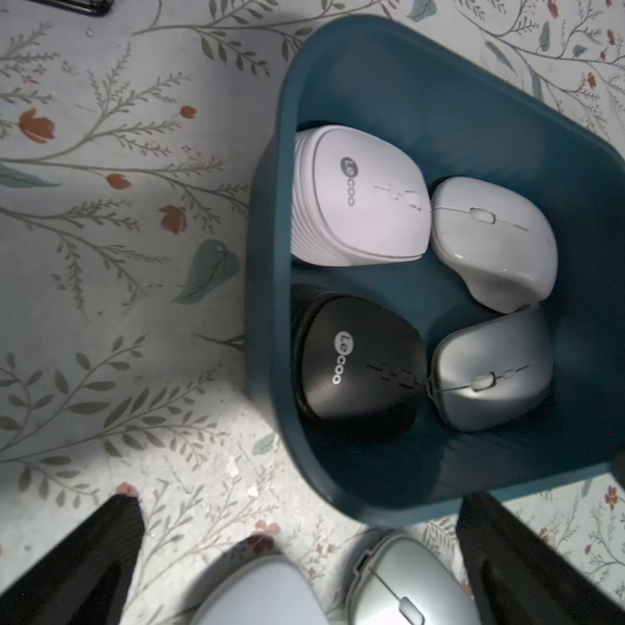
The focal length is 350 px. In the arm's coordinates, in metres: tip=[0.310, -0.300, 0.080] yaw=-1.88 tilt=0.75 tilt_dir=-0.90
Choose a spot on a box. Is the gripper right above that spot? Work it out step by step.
Box: at (597, 227)
Where the gripper would land: (225, 454)
Error right in the picture ~ 0.217 m
Error up in the picture ~ 0.113 m
Picture right, in the arm's axes = (cos(yaw), sin(yaw)) = (cos(-1.88), sin(-1.88)) = (-0.304, -0.953)
Picture up, in the arm's axes = (-sin(yaw), cos(yaw)) = (0.953, -0.304)
Move = error right * picture right + error up * picture up = 0.217 * (-0.304, -0.953) + 0.113 * (0.953, -0.304) = (0.042, -0.241) m
New position = tip + move = (0.310, -0.300) + (0.042, -0.241) = (0.352, -0.541) m
Distance to move = sqrt(0.042**2 + (-0.241)**2) = 0.245 m
Lined up (within 0.02 m)? 0.245 >= 0.02, so no
